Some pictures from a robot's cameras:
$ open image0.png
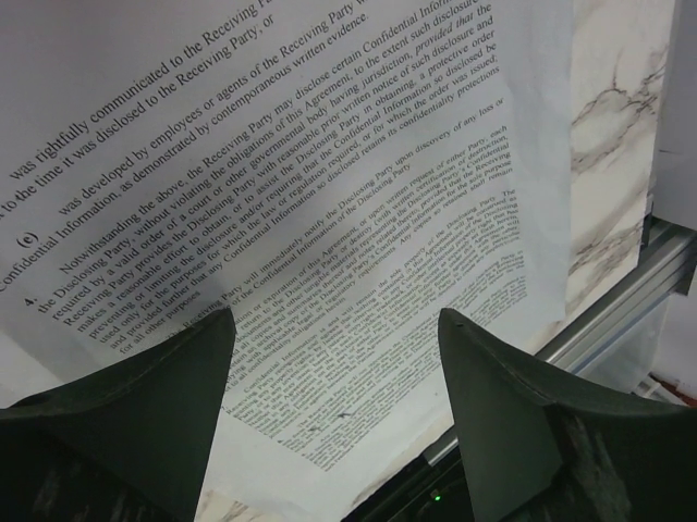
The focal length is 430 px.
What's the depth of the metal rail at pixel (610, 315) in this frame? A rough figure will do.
It's about 38 centimetres away.

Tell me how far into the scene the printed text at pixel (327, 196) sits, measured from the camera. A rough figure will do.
Roughly 15 centimetres.

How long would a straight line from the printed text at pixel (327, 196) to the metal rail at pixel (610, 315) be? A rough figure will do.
They're about 34 centimetres apart.

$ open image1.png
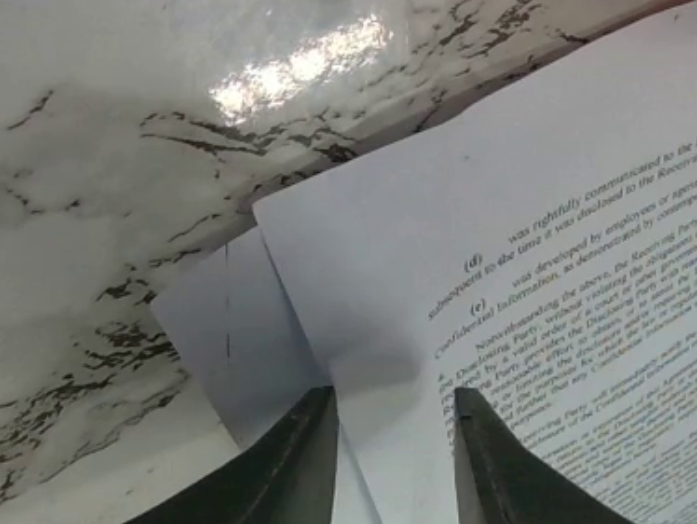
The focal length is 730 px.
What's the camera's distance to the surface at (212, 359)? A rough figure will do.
14 centimetres, roughly.

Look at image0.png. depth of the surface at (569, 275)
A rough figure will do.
Roughly 29 centimetres.

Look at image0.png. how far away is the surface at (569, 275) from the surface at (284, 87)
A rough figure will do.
Around 24 centimetres.

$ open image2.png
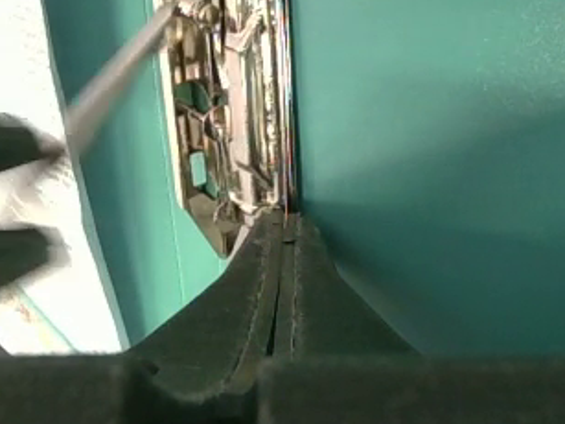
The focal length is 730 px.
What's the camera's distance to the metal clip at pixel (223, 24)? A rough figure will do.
14 centimetres or so.

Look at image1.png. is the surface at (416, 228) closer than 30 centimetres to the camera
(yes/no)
Yes.

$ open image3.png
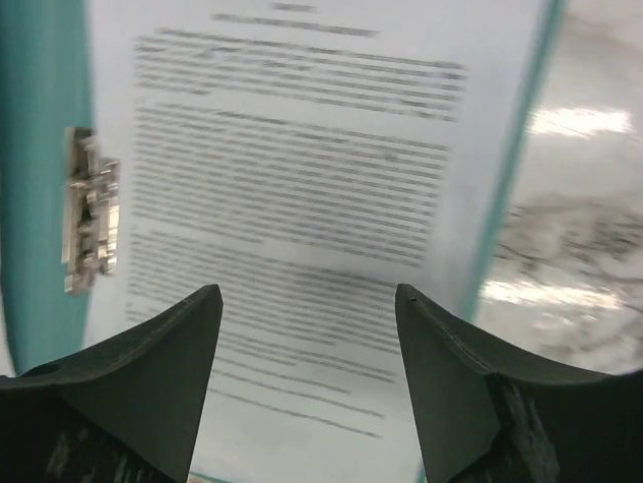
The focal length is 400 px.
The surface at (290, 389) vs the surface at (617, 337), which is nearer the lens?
Closer: the surface at (617, 337)

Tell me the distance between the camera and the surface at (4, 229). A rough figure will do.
Roughly 25 centimetres from the viewpoint.

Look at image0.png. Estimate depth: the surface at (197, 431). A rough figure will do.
Close to 11 centimetres.

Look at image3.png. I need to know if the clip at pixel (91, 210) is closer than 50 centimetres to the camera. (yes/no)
Yes.

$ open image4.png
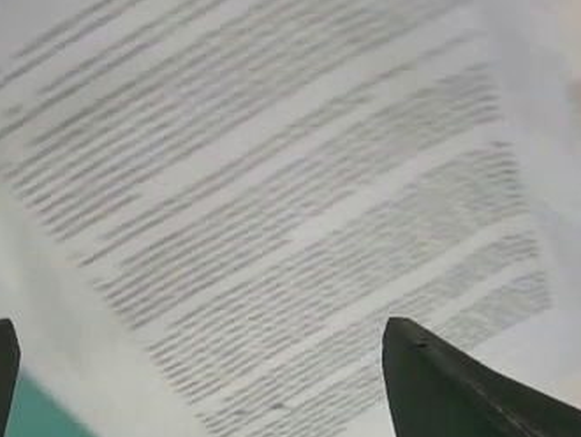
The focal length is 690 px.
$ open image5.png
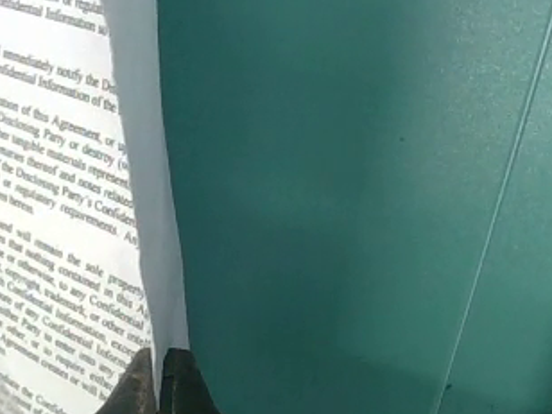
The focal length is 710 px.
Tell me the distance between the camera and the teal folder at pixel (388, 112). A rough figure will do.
Depth: 14 centimetres.

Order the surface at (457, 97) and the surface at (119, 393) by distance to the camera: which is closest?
Closer: the surface at (119, 393)

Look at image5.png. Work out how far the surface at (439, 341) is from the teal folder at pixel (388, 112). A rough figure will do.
About 5 centimetres.

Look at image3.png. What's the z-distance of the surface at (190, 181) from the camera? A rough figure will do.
Somewhere near 22 centimetres.

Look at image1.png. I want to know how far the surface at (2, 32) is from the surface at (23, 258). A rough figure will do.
3 centimetres

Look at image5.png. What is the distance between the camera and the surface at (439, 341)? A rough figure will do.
Somewhere near 14 centimetres.

